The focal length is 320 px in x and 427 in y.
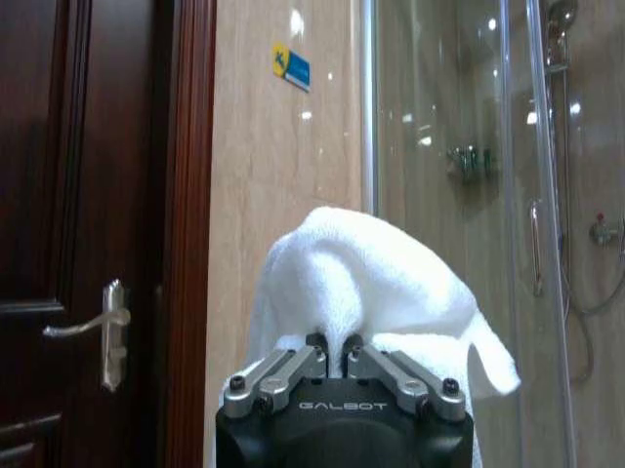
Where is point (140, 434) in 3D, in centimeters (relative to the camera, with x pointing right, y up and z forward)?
(-32.7, -27.9, 58.8)

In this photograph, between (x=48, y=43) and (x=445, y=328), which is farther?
(x=48, y=43)

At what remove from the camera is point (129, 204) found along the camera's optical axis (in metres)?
0.600

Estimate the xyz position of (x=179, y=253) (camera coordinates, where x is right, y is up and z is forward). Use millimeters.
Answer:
(-250, -24, 580)

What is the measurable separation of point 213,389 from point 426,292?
1.662ft

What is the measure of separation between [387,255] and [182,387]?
1.548ft

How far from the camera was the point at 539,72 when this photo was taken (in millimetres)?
731

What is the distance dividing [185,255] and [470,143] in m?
0.707

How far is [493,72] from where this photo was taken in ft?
2.579

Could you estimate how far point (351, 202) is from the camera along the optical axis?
927 millimetres

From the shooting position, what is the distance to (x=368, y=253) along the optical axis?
0.208 metres

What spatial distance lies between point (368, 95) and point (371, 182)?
21.3cm

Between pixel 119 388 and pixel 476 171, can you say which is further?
pixel 476 171

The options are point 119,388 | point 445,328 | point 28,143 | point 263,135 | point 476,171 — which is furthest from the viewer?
point 476,171

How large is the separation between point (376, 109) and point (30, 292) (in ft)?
2.925

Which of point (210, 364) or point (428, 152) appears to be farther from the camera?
point (428, 152)

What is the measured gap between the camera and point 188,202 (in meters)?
0.579

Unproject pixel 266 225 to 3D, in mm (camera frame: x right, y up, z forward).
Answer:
(-109, 17, 701)

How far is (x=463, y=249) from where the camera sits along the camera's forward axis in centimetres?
79.7

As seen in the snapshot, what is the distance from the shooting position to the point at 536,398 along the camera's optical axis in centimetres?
66.3

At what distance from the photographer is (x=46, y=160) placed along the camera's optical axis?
20.58 inches

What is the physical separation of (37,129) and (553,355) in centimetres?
101.7

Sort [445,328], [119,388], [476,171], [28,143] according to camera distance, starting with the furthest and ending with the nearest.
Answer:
[476,171], [119,388], [28,143], [445,328]
